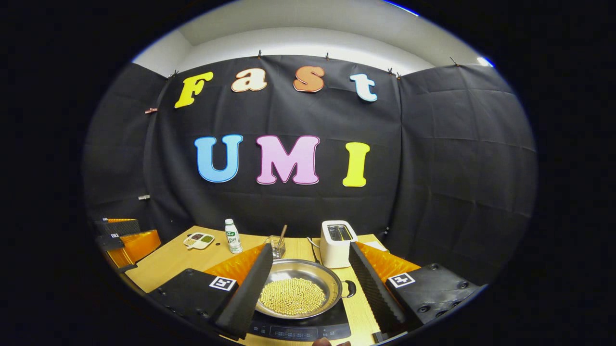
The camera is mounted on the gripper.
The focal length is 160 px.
From the lens, the divided dish @ (199, 239) is about sixty-four centimetres away.
Measured from the camera, the surface at (398, 234) is ninety-six centimetres away.
The distance between the lens and the small bottle @ (233, 236) is sixty-one centimetres.
Comparing the pot @ (300, 288) with the white toaster @ (339, 243), the object at greater depth is the white toaster.
Seen from the camera, the surface at (204, 131) lies at a depth of eighty-one centimetres.
The distance from the camera to the surface at (230, 132) is eighty-seven centimetres.
The estimated depth of the surface at (275, 272) from the camera is forty-four centimetres.
